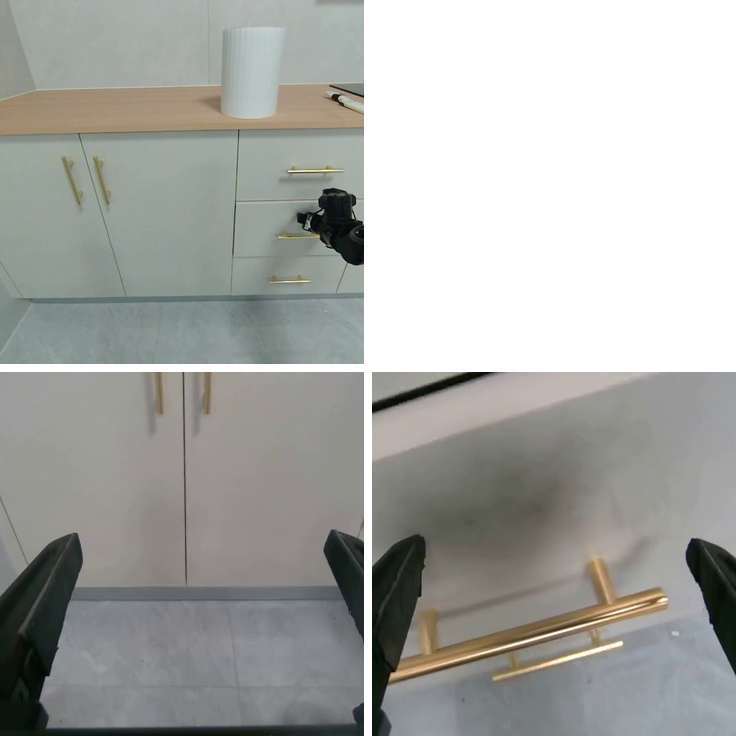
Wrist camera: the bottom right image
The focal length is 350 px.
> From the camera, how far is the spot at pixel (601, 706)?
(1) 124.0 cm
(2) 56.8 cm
2
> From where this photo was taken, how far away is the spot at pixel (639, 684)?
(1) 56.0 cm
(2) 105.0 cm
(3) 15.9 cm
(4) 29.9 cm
1
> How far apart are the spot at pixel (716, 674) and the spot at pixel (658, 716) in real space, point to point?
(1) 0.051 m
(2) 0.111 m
2
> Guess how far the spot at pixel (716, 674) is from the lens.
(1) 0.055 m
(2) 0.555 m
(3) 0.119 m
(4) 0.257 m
2
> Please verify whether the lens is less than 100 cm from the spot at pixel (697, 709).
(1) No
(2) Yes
2
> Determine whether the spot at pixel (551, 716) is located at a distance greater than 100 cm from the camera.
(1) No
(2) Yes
1
